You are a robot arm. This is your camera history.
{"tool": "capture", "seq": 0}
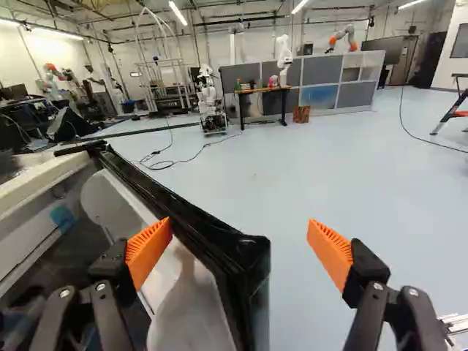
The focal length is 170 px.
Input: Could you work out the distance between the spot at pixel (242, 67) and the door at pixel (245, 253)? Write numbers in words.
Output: thirteen feet
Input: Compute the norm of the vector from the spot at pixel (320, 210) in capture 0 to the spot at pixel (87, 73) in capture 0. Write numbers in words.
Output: thirty feet
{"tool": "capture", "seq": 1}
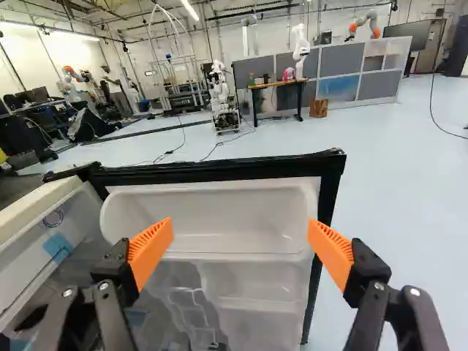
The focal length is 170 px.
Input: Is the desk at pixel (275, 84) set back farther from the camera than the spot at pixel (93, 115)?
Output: no
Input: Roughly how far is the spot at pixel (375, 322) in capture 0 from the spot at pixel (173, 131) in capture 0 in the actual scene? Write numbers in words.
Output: fifteen feet
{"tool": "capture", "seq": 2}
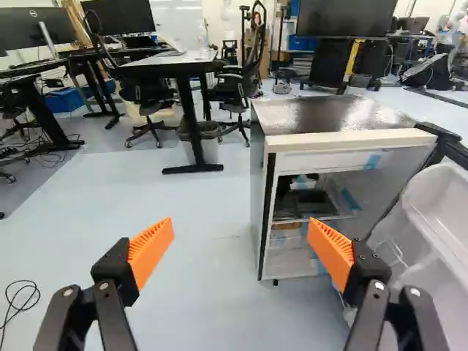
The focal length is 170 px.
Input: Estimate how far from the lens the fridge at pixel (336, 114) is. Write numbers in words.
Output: two feet
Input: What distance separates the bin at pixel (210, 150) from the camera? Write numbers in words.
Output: five feet
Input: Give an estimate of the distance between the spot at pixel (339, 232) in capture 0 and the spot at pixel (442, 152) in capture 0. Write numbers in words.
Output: seven feet
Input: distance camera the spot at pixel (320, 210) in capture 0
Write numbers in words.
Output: four feet
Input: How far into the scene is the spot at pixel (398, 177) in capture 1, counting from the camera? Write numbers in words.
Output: five feet
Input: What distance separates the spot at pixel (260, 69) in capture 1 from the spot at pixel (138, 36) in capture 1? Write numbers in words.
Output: twenty-one feet
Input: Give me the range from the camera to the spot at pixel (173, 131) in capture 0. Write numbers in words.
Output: thirteen feet
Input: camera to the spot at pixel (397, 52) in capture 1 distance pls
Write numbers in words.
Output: eleven feet
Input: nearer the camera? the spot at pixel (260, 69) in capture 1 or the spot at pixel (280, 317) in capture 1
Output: the spot at pixel (280, 317) in capture 1
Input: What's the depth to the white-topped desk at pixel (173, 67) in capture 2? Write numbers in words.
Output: three feet
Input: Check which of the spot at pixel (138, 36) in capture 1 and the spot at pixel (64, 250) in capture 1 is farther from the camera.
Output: the spot at pixel (138, 36) in capture 1
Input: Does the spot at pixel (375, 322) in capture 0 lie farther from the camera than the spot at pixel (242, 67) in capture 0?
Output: no
